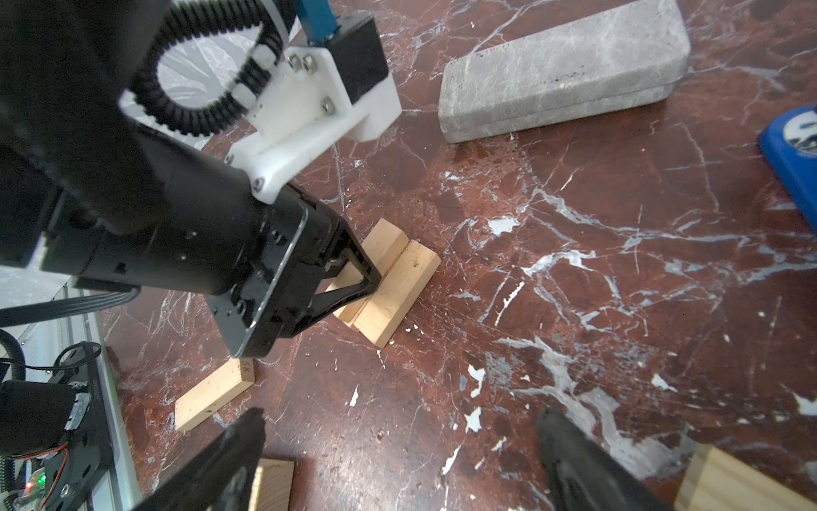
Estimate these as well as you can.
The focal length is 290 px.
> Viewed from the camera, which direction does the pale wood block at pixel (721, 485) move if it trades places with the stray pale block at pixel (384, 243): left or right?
left
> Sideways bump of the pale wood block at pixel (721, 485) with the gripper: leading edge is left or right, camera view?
right
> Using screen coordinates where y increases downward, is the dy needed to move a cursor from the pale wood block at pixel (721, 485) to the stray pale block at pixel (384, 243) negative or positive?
negative
